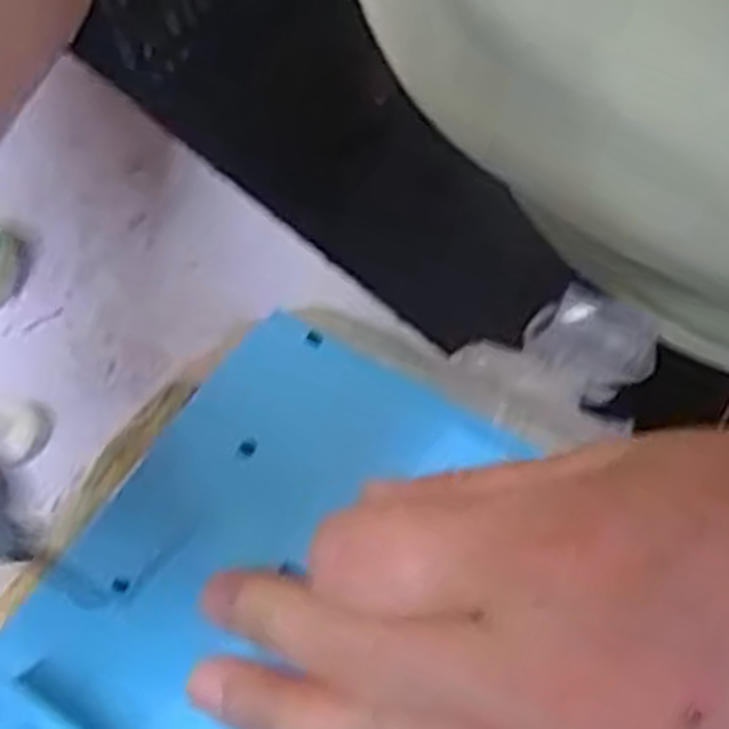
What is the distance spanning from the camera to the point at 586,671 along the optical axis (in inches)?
6.20

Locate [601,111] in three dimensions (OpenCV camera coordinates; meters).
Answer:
(0.052, -0.054, 0.230)

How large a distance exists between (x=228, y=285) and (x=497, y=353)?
0.108m

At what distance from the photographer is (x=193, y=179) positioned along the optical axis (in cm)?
36.6

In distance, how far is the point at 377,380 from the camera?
0.862ft

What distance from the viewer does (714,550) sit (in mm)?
164

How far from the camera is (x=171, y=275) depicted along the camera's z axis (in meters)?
0.351

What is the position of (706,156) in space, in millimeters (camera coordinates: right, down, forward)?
(73, -43, 220)

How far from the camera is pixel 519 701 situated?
163mm

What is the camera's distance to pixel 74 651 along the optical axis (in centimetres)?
22.5

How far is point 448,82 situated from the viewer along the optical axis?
261 mm

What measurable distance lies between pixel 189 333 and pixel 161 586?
12.6 centimetres

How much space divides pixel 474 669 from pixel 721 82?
4.97 inches

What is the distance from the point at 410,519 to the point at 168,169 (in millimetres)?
233

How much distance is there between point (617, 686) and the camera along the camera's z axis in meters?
0.157

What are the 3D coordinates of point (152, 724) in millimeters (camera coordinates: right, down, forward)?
(-46, 79, 213)

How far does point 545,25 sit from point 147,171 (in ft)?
0.622
